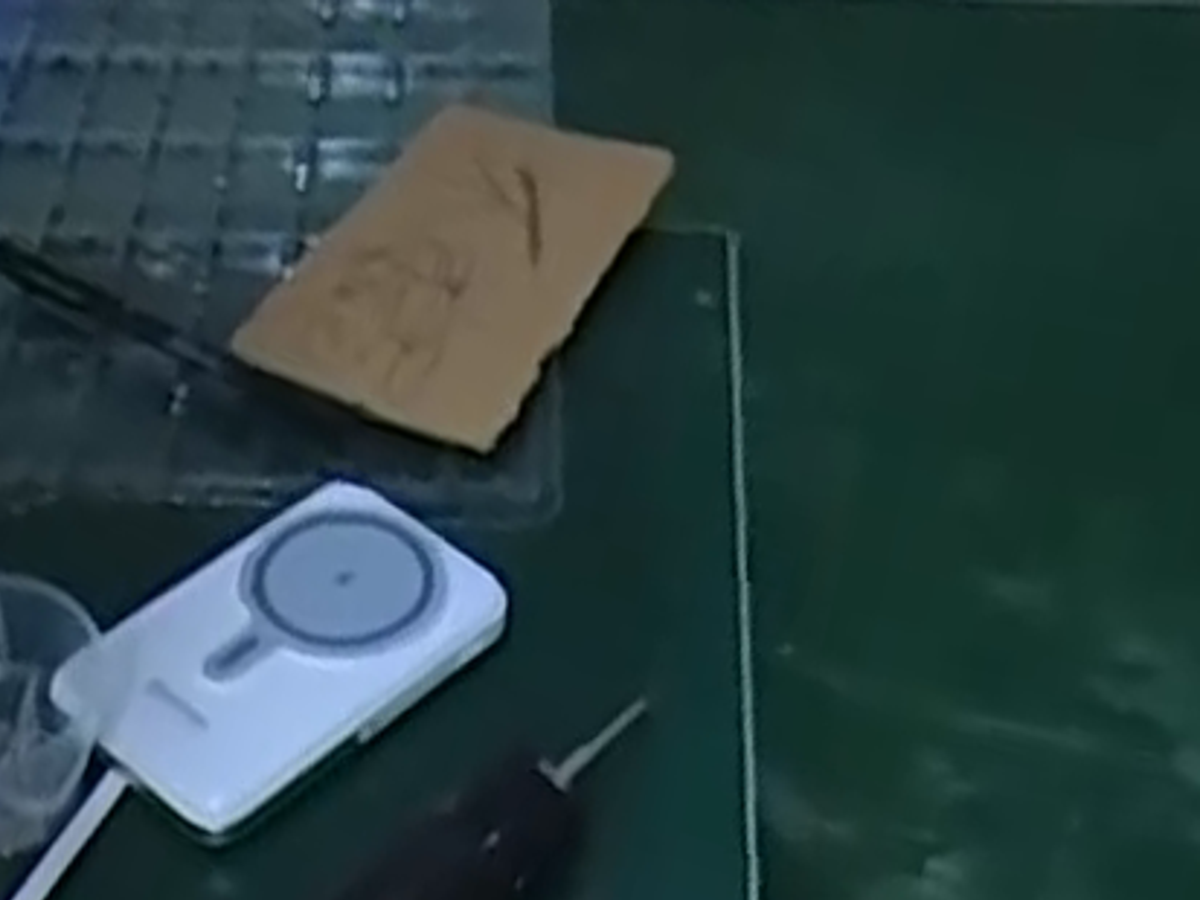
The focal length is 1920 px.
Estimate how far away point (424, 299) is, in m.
0.646
